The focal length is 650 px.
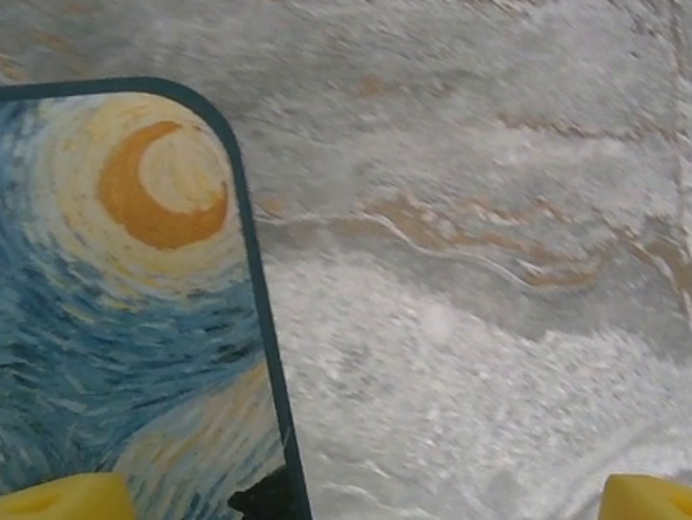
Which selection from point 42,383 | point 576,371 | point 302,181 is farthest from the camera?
point 576,371

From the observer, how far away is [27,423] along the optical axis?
0.511ft

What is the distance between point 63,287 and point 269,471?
2.82 inches

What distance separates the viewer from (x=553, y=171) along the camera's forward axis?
21.6cm

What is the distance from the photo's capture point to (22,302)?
0.158 m

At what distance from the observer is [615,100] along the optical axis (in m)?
0.228

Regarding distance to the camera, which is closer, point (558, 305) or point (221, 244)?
point (221, 244)

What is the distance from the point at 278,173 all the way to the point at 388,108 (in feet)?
0.134

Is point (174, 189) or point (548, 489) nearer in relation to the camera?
point (174, 189)

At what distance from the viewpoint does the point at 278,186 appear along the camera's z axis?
18.4 cm

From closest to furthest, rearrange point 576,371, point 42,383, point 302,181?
point 42,383 < point 302,181 < point 576,371

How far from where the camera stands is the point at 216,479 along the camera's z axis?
6.64 inches

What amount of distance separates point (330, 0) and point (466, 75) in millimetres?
49

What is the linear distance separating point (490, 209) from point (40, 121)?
5.20 inches

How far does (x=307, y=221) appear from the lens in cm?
18.6

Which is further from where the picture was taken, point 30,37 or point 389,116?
point 389,116

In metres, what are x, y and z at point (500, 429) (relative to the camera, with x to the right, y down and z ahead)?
(0.048, 0.052, 0.199)

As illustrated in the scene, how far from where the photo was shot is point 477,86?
0.210 meters

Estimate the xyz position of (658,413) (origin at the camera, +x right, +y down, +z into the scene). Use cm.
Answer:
(10.6, 5.2, 22.0)

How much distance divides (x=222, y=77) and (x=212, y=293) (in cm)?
6.1

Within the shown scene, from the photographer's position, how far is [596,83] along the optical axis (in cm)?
22.6

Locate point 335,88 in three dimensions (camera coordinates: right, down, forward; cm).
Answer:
(-0.3, -5.1, 19.3)

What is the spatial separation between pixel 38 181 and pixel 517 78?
0.490 ft
